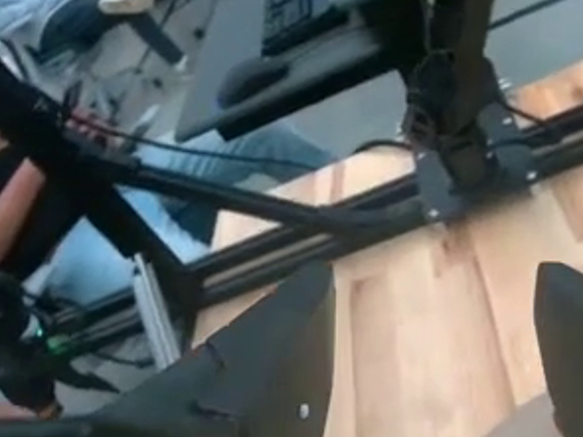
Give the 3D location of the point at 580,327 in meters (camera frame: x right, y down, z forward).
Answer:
(0.040, 0.015, 0.085)

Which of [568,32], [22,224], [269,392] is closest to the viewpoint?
[269,392]

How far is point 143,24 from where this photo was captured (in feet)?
12.441

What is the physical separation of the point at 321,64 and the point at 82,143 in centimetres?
41.9

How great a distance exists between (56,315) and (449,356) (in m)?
0.550

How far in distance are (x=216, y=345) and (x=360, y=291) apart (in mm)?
597

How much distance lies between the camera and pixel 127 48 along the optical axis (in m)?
3.853

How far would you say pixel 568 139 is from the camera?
64.2 cm

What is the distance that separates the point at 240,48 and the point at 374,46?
0.297 m

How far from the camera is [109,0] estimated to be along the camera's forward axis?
3522mm

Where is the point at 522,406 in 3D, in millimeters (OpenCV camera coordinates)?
(178, 144, 480)

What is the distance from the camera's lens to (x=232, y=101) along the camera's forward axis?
995 millimetres

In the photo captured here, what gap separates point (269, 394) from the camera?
0.213 ft

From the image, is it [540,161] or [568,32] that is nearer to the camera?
[540,161]

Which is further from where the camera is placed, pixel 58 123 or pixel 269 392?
pixel 58 123

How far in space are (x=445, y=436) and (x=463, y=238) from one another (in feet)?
0.698

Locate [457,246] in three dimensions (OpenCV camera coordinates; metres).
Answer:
(0.169, 0.028, 0.635)

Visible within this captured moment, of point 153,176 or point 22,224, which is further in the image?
point 22,224

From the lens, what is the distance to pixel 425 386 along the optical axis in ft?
1.774

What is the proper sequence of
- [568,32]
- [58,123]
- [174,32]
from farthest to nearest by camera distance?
[174,32], [568,32], [58,123]

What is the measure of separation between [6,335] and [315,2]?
2.189 ft

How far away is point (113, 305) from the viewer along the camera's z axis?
0.846m

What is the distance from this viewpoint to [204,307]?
0.777 m
